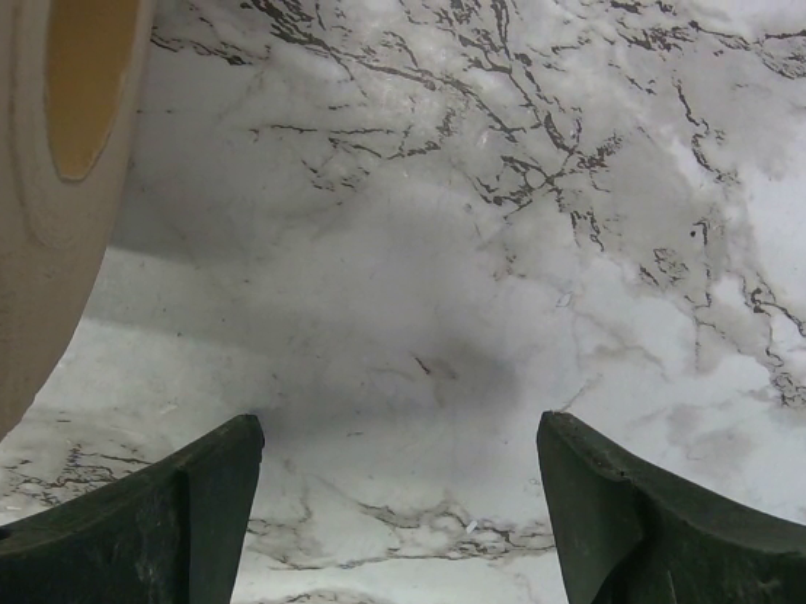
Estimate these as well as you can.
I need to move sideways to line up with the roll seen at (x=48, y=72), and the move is 3.2 centimetres left.
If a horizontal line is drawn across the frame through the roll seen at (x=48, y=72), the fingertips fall below it.
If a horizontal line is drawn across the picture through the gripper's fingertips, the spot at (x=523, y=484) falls below it.
